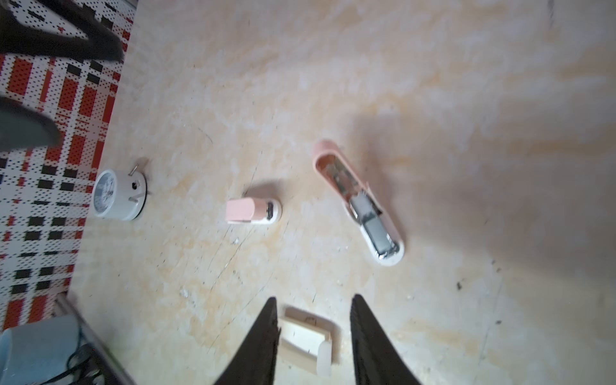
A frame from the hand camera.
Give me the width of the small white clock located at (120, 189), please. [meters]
approximately 0.09 m
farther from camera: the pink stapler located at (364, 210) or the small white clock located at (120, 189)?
the small white clock
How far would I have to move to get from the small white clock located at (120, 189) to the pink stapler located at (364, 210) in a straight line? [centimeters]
approximately 41 cm
